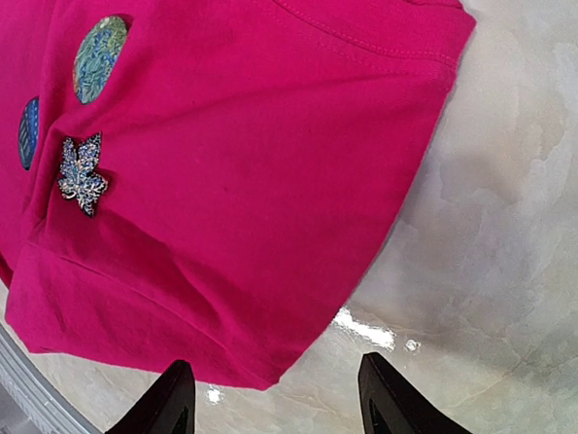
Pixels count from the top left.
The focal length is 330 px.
(1) I need to line up with the dark blue badge seen at 28,127. How far sideways in m?
Solution: 0.145 metres left
(2) For a straight-on approach to the narrow sparkly blue brooch seen at 83,185, what lateral and vertical repositioning does the gripper need first in m?
Solution: 0.091 metres left and 0.034 metres up
(3) How far forward along the gripper's axis does the narrow sparkly blue brooch seen at 83,185 sit relative to the gripper's fingertips in m?
Solution: approximately 0.071 metres
(4) hand lined up w/ the garment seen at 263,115 to within 0.05 metres? (yes/no)
Solution: no
